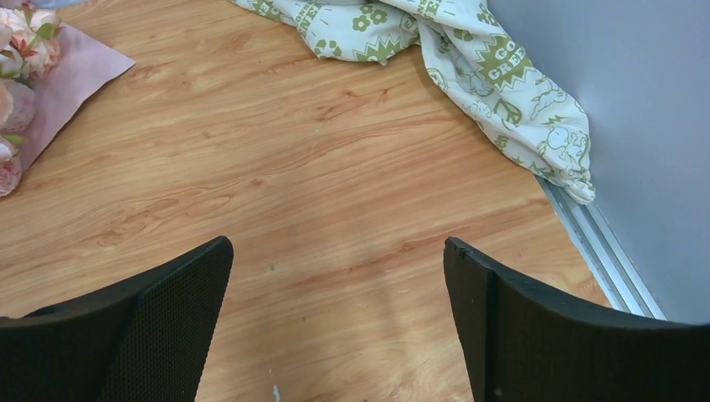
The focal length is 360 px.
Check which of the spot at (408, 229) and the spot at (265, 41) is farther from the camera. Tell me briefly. The spot at (265, 41) is the farther one.
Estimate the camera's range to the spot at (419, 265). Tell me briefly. Roughly 325 mm.
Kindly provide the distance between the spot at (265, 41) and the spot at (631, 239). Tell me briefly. Somewhere around 443 mm.
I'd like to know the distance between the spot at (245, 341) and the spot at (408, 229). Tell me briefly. I'd say 173 mm.
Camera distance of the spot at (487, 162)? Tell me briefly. Somewhere near 361 mm.
